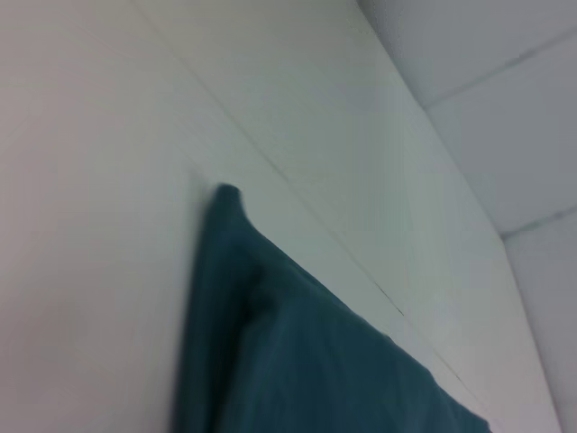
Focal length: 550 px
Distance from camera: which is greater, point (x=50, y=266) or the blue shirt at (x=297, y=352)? The blue shirt at (x=297, y=352), by depth.
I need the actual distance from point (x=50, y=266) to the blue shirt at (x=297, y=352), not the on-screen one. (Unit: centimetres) About 11.7 cm.
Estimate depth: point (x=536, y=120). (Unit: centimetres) It's roughly 97.6 cm from the lens.
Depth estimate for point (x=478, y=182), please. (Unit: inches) 42.3 in, roughly.
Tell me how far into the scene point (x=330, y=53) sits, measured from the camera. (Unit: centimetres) 60.8 cm or so.
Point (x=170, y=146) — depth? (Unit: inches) Around 10.6 in.
